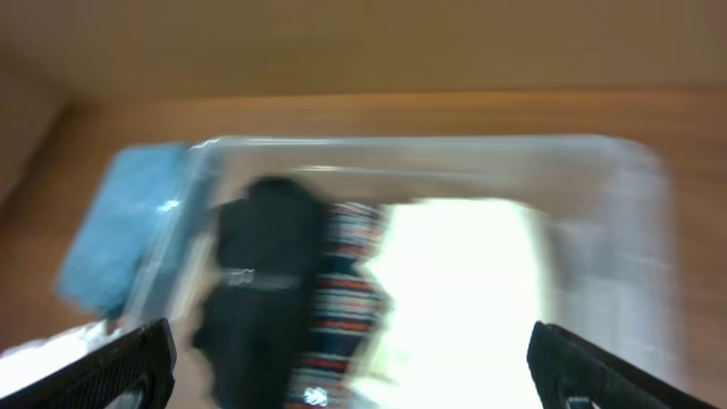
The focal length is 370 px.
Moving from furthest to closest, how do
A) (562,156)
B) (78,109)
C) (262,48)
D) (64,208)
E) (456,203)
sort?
(78,109), (64,208), (262,48), (456,203), (562,156)

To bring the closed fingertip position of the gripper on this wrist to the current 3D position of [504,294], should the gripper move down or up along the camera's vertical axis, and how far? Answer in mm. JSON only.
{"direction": "down", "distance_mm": 38}

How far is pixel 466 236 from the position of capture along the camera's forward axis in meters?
0.32

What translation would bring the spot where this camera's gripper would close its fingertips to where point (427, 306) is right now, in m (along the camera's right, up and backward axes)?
(0.056, -0.050, -0.210)

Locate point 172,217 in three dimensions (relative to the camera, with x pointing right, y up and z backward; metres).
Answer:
(-0.188, -0.015, -0.368)

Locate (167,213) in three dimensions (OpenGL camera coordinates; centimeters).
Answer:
(-26.1, -1.4, -49.8)

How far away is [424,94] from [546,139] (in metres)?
0.23

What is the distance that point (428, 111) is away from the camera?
466mm

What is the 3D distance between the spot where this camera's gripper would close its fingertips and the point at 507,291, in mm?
231

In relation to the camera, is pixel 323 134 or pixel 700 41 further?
pixel 323 134

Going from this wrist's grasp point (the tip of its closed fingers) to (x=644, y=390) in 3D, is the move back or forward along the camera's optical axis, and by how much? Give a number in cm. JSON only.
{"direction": "back", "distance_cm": 3.4}

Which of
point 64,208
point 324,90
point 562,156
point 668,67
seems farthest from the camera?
point 64,208

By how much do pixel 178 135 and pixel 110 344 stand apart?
23.07 inches

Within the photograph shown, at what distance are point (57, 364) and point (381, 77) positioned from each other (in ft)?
1.76

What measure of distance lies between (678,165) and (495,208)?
20.0 cm

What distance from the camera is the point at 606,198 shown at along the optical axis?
0.812 ft

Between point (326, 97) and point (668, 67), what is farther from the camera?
point (326, 97)

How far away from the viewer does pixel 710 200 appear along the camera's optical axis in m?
0.34

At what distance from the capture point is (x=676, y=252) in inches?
12.96

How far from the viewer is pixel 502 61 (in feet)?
1.34

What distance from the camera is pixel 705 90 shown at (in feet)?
1.24

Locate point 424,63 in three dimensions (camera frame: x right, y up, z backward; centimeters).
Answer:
(7.5, 16.5, -43.3)

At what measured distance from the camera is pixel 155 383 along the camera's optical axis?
3.33 inches

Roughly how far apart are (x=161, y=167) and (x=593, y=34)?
0.54m

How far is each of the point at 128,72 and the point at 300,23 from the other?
1.109 ft

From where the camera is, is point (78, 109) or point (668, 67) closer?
point (668, 67)

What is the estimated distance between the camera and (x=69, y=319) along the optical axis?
50.8cm
